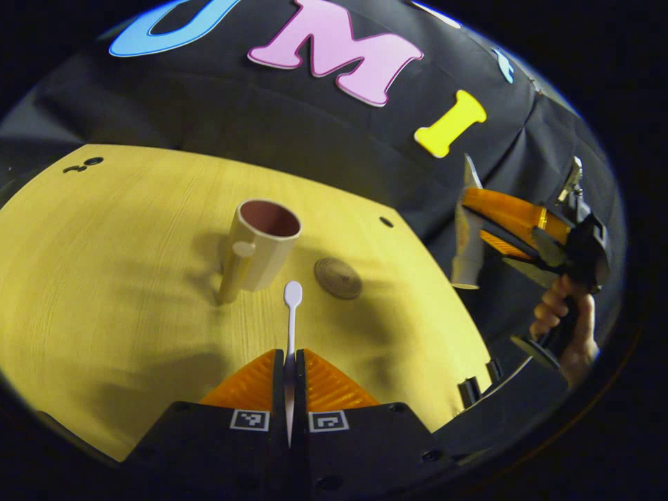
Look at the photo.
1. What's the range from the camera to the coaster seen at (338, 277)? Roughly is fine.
I'd say 0.37 metres.
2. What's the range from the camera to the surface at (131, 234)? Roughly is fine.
I'd say 0.21 metres.
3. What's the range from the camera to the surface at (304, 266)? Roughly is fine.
I'd say 0.35 metres.
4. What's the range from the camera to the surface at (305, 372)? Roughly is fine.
I'd say 0.10 metres.
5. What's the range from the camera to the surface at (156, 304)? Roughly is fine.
I'd say 0.18 metres.
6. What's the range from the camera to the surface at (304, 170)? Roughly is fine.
I'd say 0.59 metres.
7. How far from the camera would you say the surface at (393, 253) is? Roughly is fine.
It's roughly 0.54 metres from the lens.
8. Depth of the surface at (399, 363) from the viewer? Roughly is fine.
Depth: 0.29 metres.
